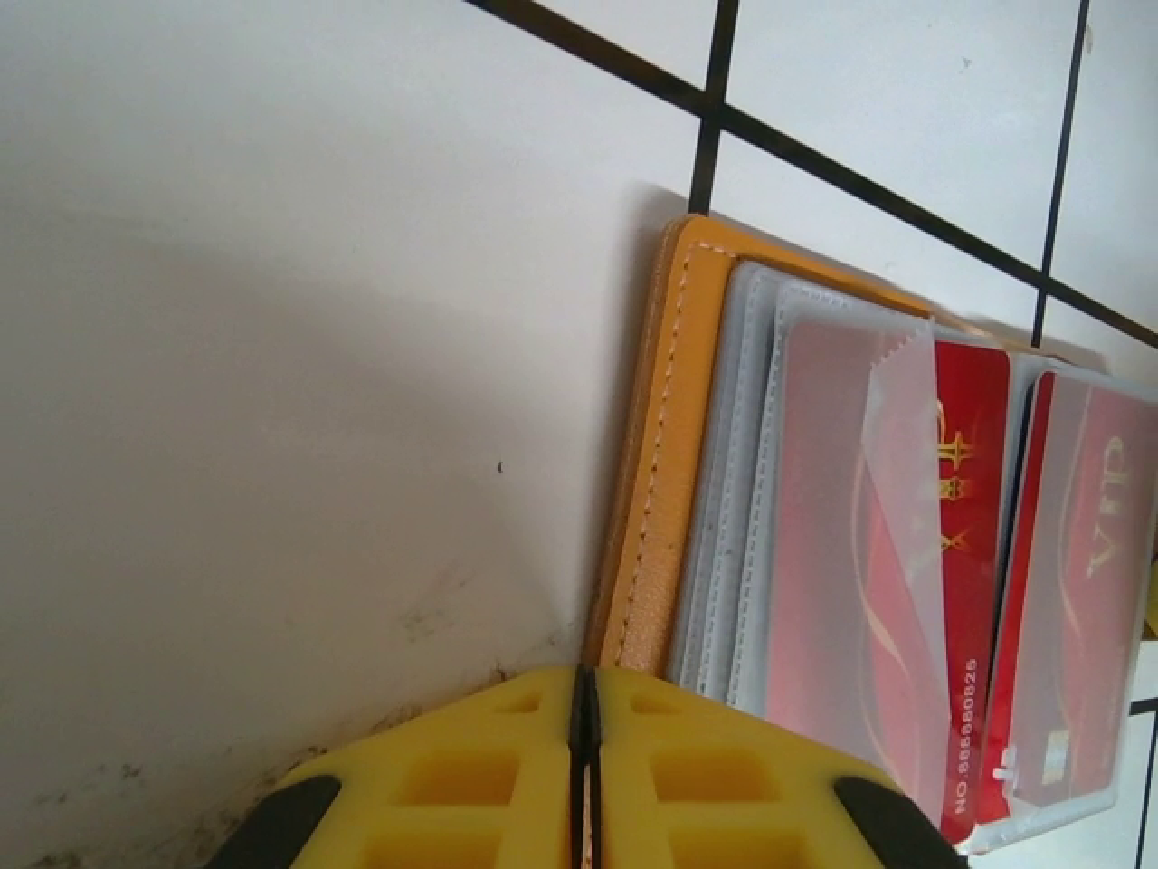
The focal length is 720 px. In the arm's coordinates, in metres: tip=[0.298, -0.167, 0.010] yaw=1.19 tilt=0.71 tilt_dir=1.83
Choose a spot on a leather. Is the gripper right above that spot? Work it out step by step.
Leather: pixel (637, 592)
Where the gripper would land: (576, 693)
Offset right in the picture ~ 0.005 m
Offset up in the picture ~ 0.015 m
Picture right, in the arm's axes = (cos(yaw), sin(yaw)) = (cos(1.19), sin(1.19)) = (0.372, 0.928)
Picture up, in the arm's axes = (-sin(yaw), cos(yaw)) = (-0.928, 0.372)
Move = offset right * picture right + offset up * picture up = 0.005 * (0.372, 0.928) + 0.015 * (-0.928, 0.372) = (-0.012, 0.010) m
Goal = tip + move = (0.298, -0.167) + (-0.012, 0.010) = (0.286, -0.157) m
Length of the move = sqrt((-0.012)**2 + 0.010**2) = 0.016 m
Lined up (within 0.02 m)? 0.016 < 0.02, so yes
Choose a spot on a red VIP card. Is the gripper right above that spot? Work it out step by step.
Red VIP card: pixel (970, 372)
Where the gripper would land: (576, 693)
Offset right in the picture ~ 0.064 m
Offset up in the picture ~ 0.044 m
Picture right, in the arm's axes = (cos(yaw), sin(yaw)) = (cos(1.19), sin(1.19)) = (0.372, 0.928)
Picture up, in the arm's axes = (-sin(yaw), cos(yaw)) = (-0.928, 0.372)
Move = offset right * picture right + offset up * picture up = 0.064 * (0.372, 0.928) + 0.044 * (-0.928, 0.372) = (-0.017, 0.076) m
Goal = tip + move = (0.298, -0.167) + (-0.017, 0.076) = (0.281, -0.091) m
Length of the move = sqrt((-0.017)**2 + 0.076**2) = 0.078 m
Lined up (within 0.02 m)? 0.078 >= 0.02, so no
